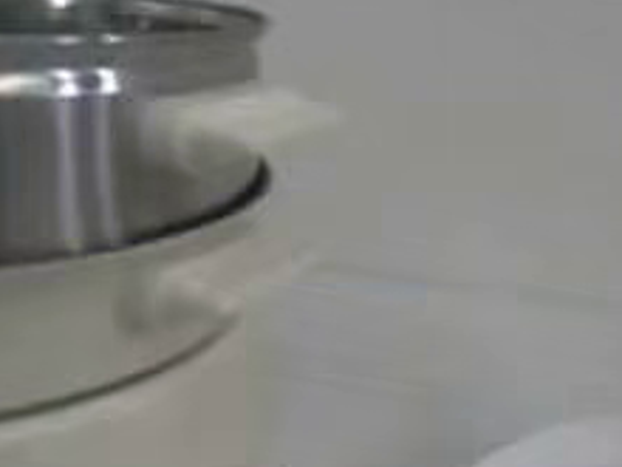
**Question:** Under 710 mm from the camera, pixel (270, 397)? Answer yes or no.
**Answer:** Yes

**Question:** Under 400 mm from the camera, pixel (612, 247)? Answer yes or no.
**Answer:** No

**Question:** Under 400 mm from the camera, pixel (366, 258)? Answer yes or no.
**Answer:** No

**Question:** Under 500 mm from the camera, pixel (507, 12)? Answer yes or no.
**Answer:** No

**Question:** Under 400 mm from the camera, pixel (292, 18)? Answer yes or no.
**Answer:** No

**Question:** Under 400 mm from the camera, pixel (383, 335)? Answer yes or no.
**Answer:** No

